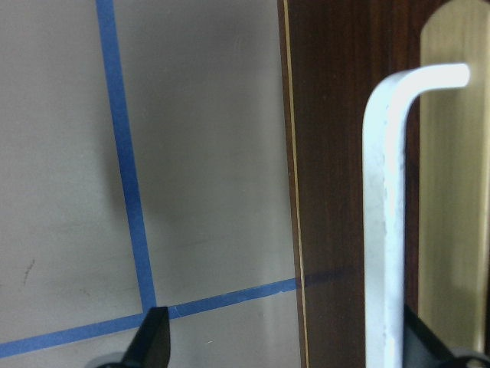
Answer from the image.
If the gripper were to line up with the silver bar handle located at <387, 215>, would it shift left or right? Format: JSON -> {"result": "right"}
